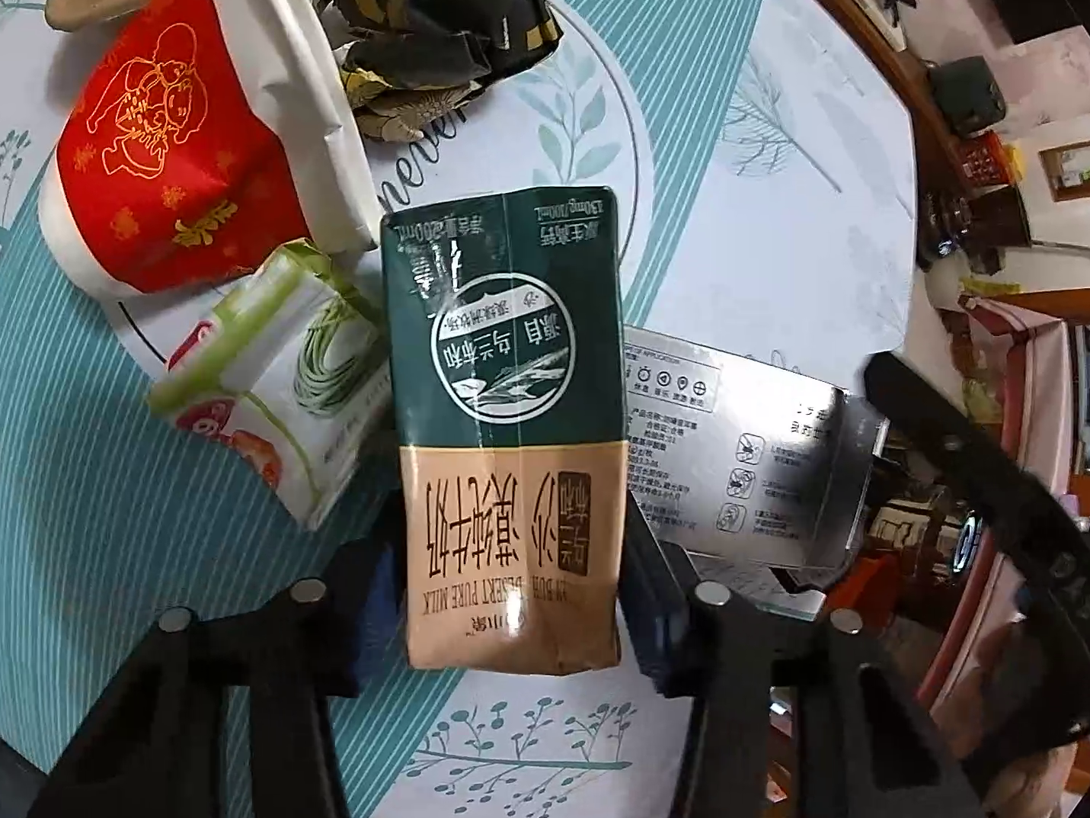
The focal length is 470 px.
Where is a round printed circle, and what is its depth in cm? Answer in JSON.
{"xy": [503, 348], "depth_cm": 8.5}
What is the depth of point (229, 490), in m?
0.110
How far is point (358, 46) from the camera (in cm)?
8.2
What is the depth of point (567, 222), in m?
0.082
